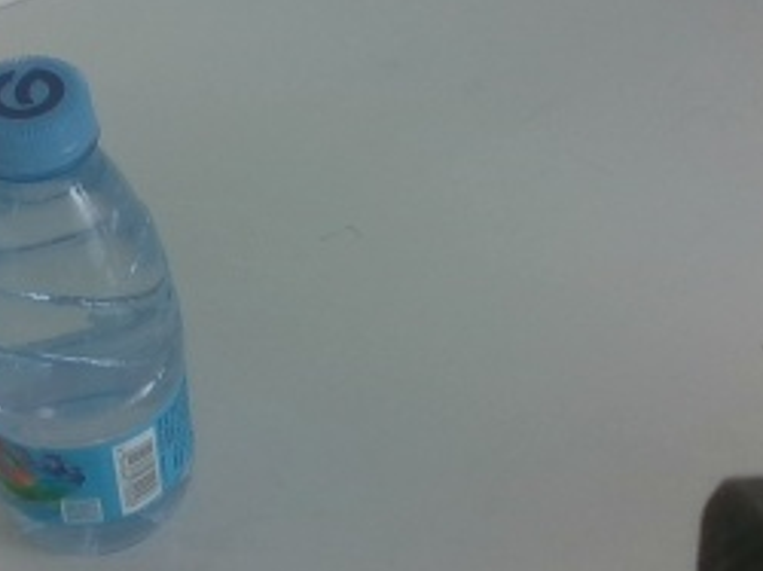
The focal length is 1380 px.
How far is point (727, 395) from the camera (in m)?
0.46
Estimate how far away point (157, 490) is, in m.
0.42
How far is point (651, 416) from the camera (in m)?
0.46
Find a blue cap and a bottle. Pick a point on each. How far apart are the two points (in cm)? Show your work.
Blue cap: pixel (25, 99), depth ~ 33.2 cm
Bottle: pixel (68, 303), depth ~ 35.6 cm
Gap across the image ~ 5.1 cm
Depth gap = 35.6 - 33.2 = 2.4 cm
Distance = sqrt(gap across the image**2 + depth gap**2) = sqrt(5.1**2 + 2.4**2) = 5.6 cm
